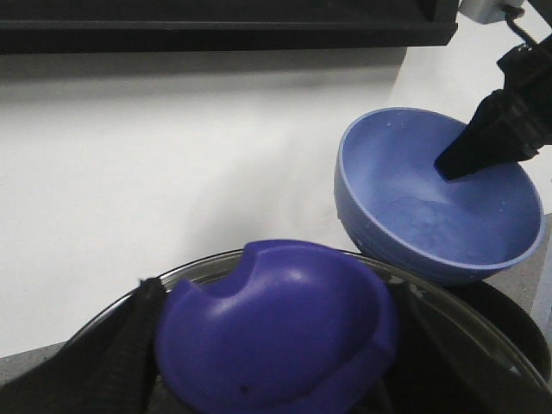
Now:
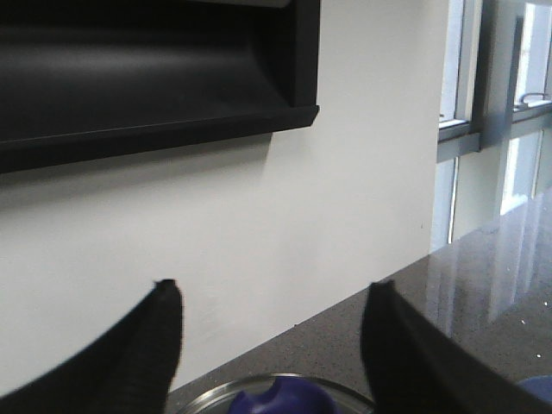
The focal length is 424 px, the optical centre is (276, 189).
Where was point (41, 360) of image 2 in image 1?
[195, 224]
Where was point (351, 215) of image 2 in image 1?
hidden
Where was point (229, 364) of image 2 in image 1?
hidden
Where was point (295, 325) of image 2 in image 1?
hidden
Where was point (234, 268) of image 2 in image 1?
hidden
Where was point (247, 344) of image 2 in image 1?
hidden
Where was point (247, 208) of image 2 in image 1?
hidden
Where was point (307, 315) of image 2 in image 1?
hidden
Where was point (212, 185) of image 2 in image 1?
[342, 99]
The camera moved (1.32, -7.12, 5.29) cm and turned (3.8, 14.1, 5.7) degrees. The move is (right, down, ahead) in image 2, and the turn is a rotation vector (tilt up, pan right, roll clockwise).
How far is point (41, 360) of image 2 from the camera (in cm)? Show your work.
In image 1: (195, 224)
Lens distortion: small
With the camera's turn undone = (195, 224) rotated by (-3.8, -14.1, -5.7) degrees = (84, 271)
Disparity in y = 271 - 360 = -89 px
Pixels from centre = 271 - 189 = 82 px
Depth = (focal length * move down - pixels from centre * move ahead) / disparity = (424 * (-7.12) - 82 * 5.29) / (-89) = (-3018.88 - 433.78) / (-89) = -3452.66 / (-89) = 38.8 cm
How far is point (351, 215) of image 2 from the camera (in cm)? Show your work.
In image 1: hidden, so can't triangulate
Estimated depth ≈ 64.7 cm
